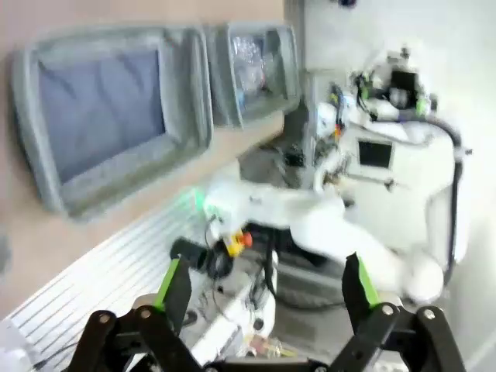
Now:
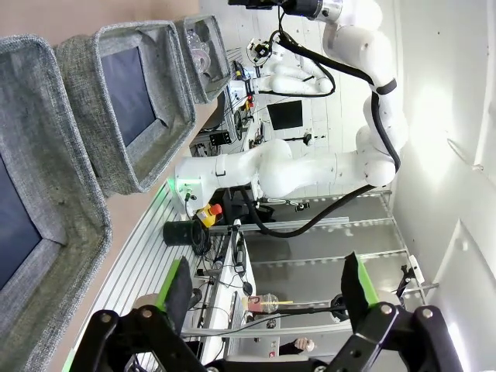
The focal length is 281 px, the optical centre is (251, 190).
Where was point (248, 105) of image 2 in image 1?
[336, 133]
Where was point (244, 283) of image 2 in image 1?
[256, 319]
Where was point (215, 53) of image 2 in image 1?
[283, 69]
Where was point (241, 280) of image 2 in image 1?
[252, 316]
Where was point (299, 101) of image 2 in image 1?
[389, 144]
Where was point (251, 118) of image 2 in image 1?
[334, 146]
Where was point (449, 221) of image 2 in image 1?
out of view
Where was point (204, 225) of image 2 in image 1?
[228, 251]
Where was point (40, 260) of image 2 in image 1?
out of view
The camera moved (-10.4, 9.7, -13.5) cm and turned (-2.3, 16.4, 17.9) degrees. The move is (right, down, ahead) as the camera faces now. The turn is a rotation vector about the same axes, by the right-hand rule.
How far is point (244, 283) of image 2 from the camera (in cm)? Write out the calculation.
Same point in image 1: (256, 319)
Lens distortion: too large to triangulate
Depth by eye: about 124.2 cm
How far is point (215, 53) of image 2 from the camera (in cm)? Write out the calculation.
Same point in image 1: (283, 69)
Lens distortion: too large to triangulate
Depth by eye: about 80.2 cm
